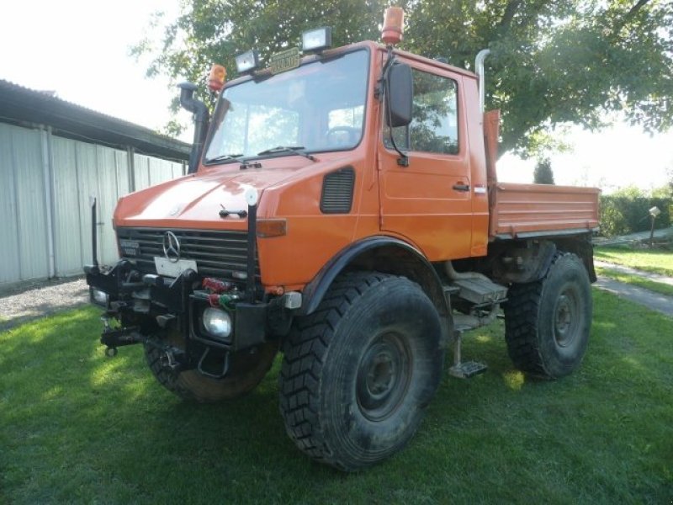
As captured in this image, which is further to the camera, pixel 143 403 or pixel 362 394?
pixel 143 403

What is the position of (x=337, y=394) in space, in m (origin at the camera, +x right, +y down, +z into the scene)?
(0.01, 0.77, 2.84)

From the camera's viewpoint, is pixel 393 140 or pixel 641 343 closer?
pixel 393 140

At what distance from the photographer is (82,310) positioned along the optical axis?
7145 mm

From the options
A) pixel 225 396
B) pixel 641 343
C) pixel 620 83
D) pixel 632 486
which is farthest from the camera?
pixel 620 83

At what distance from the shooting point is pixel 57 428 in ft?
12.1

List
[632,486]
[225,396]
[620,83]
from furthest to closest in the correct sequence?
[620,83], [225,396], [632,486]

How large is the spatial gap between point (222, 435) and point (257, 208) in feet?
5.86

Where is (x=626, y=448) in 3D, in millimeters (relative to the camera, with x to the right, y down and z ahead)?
(1856, 1253, 3357)

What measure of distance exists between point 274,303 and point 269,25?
7.62 meters

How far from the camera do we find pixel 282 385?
2.89 metres

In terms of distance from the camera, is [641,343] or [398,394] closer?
[398,394]

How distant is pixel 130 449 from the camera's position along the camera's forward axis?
3.39 meters

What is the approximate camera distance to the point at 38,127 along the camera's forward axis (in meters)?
9.35

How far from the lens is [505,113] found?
962cm

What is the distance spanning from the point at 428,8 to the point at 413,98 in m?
6.25

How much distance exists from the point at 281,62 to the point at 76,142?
828 cm

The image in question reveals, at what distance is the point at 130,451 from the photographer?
3369 millimetres

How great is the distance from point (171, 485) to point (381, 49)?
2877 millimetres

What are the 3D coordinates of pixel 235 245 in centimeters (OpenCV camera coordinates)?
(-52, -4, 271)

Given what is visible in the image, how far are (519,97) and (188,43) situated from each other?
6525 millimetres

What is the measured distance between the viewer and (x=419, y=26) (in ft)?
29.9

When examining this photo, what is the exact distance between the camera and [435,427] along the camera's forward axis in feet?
12.1
